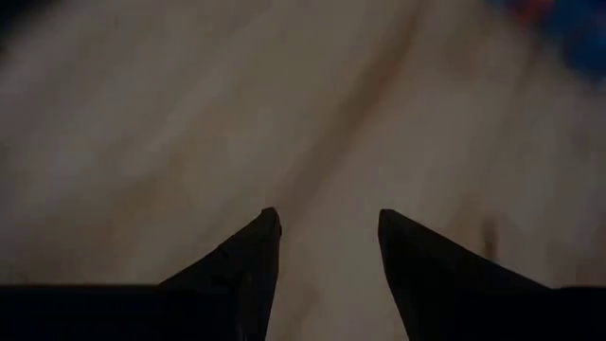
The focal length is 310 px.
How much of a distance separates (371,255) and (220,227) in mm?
121

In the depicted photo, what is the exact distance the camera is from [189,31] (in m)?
0.262

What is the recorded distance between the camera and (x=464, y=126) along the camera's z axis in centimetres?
29.0

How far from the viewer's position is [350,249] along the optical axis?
0.804 ft

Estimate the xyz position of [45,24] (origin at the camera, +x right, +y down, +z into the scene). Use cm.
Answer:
(-20.6, -11.8, 24.1)

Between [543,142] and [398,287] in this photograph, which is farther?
[543,142]

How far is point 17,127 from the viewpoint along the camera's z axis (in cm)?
22.1

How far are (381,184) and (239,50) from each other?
0.169 metres

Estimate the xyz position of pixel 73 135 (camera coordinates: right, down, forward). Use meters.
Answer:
(-0.173, -0.028, 0.226)

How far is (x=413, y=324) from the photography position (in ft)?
0.271

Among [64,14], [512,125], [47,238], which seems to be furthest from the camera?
[512,125]

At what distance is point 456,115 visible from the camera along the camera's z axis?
29.2 cm

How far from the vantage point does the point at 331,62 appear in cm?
28.0

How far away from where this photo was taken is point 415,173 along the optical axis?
0.886 ft

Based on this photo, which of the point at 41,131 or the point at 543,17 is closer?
the point at 41,131

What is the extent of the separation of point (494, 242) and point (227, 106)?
10.19 inches

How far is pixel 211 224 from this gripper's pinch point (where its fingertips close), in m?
0.146

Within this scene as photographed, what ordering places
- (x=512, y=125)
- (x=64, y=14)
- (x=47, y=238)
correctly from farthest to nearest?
1. (x=512, y=125)
2. (x=64, y=14)
3. (x=47, y=238)

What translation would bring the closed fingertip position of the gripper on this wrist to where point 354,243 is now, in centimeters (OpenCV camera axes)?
(2.9, 3.8, 13.7)

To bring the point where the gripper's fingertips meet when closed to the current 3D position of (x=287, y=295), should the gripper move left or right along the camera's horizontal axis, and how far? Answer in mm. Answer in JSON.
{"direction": "left", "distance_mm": 24}

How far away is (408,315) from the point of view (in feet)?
0.275

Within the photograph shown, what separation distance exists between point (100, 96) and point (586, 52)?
468 millimetres

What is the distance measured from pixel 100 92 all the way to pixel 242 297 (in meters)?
0.246

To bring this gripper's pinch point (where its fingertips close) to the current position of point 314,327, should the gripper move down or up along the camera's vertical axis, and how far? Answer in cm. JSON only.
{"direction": "down", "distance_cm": 9.6}

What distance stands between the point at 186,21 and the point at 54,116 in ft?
0.419

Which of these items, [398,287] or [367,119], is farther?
[367,119]

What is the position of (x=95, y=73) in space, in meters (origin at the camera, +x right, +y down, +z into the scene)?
(-0.166, -0.079, 0.239)
